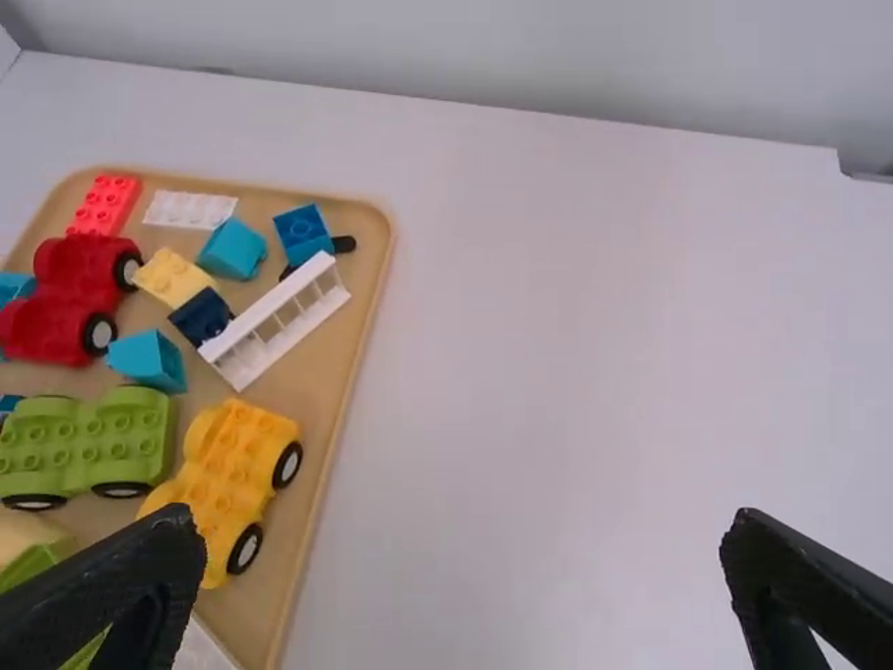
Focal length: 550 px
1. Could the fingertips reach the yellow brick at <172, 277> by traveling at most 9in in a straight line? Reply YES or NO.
NO
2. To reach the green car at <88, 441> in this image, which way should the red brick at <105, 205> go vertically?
down
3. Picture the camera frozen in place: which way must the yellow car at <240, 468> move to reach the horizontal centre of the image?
right
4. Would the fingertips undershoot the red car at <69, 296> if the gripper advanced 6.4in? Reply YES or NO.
YES
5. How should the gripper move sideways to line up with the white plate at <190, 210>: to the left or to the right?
left
